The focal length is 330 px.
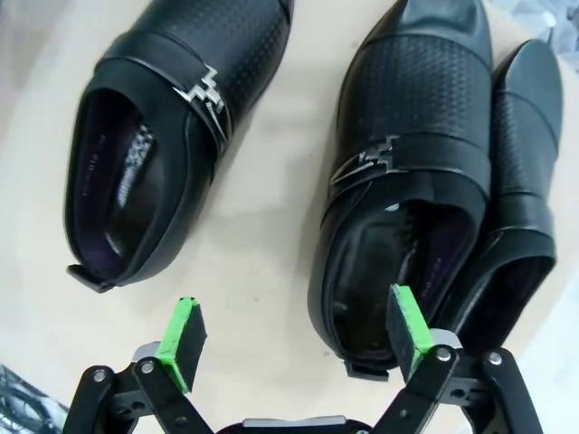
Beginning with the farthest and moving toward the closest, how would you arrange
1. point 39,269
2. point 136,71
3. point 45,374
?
point 45,374
point 39,269
point 136,71

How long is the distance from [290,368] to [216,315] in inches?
3.34

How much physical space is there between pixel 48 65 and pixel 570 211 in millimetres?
494

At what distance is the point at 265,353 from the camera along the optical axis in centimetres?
27.6

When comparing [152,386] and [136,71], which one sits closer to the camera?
[152,386]

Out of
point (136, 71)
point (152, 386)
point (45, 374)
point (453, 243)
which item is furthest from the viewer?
point (45, 374)

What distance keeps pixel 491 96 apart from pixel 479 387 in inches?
7.47

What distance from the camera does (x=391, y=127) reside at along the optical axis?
16.1 cm

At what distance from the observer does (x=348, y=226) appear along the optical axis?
15.7 cm

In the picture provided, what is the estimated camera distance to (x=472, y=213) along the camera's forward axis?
135 millimetres

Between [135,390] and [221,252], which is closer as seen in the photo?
[135,390]

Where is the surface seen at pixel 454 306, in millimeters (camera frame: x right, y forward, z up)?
(95, 167, -46)

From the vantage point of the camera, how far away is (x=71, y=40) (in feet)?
0.65

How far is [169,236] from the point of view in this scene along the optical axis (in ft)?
0.57

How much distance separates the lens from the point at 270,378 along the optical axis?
285 mm

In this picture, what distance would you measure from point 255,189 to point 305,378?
18.1 centimetres

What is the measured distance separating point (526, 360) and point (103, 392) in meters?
0.40

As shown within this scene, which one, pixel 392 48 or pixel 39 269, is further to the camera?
pixel 39 269

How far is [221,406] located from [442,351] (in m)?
0.28

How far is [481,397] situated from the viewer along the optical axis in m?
0.08

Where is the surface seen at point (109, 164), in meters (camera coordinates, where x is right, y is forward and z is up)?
(-0.105, 0.169, 0.036)

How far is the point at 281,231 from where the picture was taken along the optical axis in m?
0.24

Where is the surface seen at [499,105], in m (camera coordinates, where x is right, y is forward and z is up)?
(0.141, 0.176, 0.081)
